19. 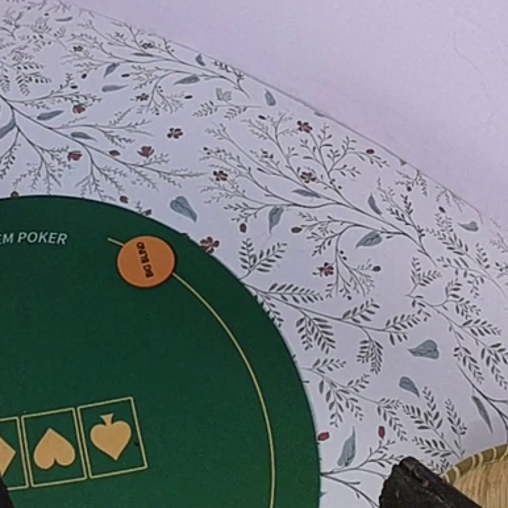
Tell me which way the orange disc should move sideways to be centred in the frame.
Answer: right
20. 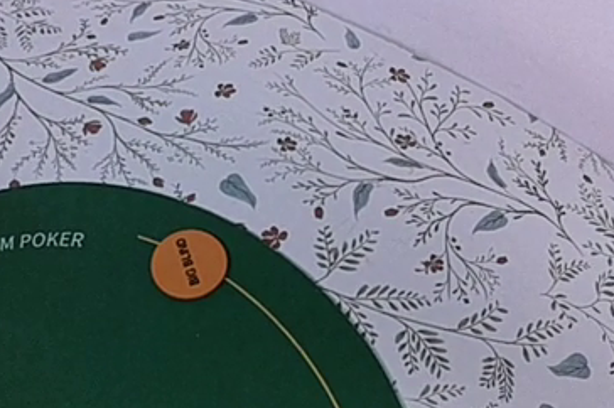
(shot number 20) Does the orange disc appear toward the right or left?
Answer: left
